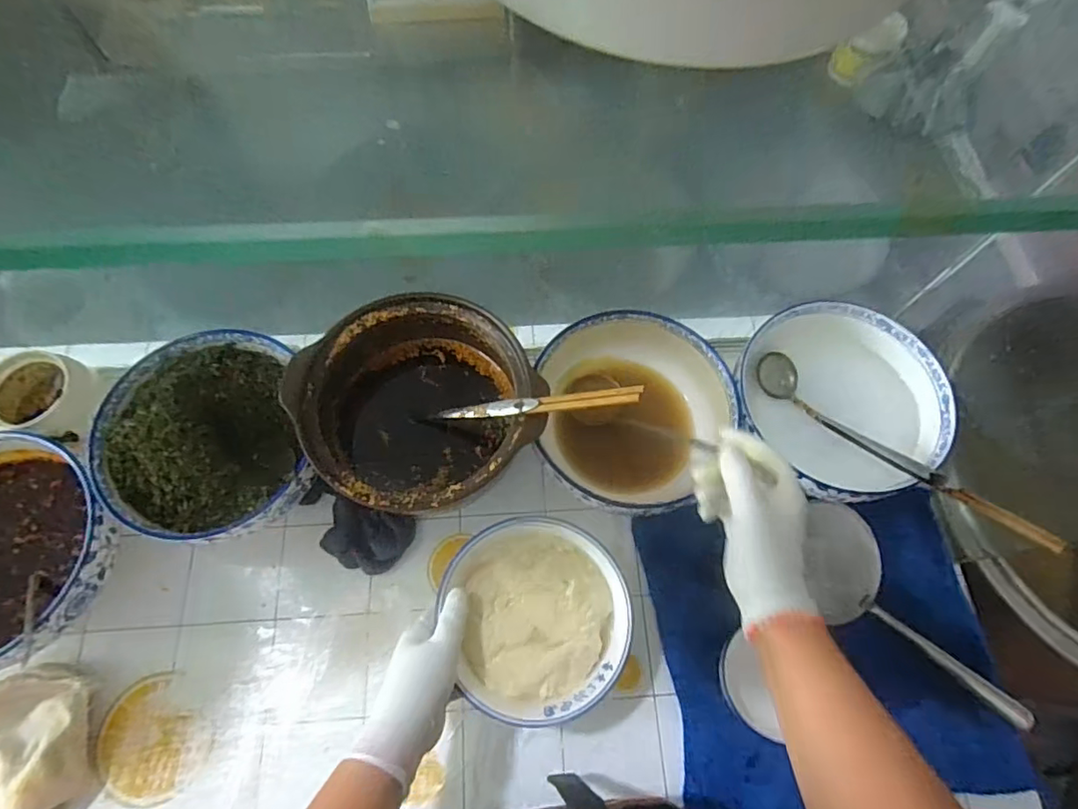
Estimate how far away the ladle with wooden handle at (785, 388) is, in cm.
61.0
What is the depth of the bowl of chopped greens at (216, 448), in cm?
63.8
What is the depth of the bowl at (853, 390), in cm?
66.9
